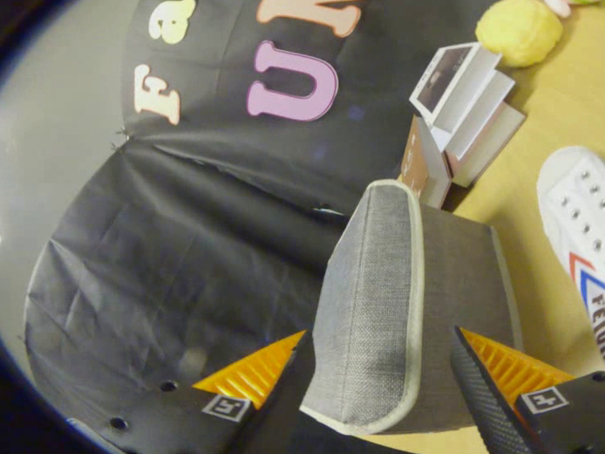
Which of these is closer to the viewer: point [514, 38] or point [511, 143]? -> point [514, 38]
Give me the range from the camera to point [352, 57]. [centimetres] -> 72.2 cm
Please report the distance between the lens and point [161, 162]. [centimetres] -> 137.1 cm
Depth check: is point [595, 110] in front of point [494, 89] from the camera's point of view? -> yep
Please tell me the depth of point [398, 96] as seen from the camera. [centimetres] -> 76.6 cm
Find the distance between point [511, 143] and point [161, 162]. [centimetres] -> 155.6 cm
